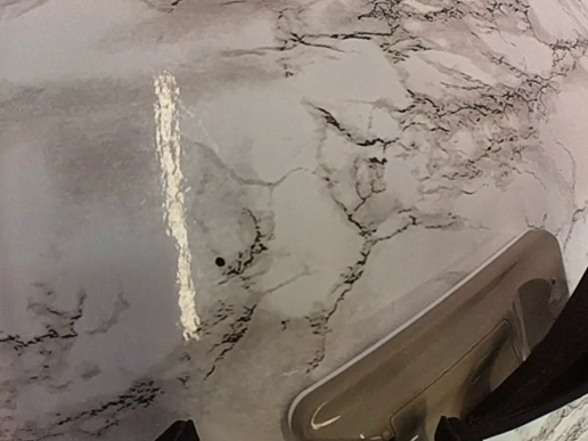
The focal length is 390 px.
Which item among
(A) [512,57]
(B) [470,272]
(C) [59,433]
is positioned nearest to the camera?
(C) [59,433]

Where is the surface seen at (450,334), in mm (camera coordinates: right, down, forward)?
(48, 35, 108)

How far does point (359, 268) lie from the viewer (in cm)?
11.9

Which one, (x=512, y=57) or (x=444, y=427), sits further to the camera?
(x=512, y=57)

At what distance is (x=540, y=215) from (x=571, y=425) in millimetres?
133

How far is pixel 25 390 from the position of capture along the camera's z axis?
7.9cm

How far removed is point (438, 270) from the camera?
0.131 meters

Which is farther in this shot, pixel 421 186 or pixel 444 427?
pixel 421 186

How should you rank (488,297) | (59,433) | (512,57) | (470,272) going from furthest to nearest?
(512,57)
(470,272)
(488,297)
(59,433)

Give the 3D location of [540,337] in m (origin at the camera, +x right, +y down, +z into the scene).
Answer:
(0.092, 0.043, 0.119)

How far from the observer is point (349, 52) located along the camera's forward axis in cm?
12.7

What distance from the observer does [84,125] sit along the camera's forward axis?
0.093 meters

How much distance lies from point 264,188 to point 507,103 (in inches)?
5.09

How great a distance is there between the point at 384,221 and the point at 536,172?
99mm

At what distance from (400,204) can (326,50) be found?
0.059 meters

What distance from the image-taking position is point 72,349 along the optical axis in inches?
3.39

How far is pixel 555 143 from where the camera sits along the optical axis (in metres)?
0.173

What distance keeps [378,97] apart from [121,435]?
0.444 feet

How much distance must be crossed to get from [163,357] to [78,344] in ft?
0.078

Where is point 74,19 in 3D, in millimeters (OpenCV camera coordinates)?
(-67, -61, 94)

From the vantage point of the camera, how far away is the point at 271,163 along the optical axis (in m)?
0.112

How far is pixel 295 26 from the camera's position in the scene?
0.120 m

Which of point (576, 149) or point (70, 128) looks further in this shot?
point (576, 149)
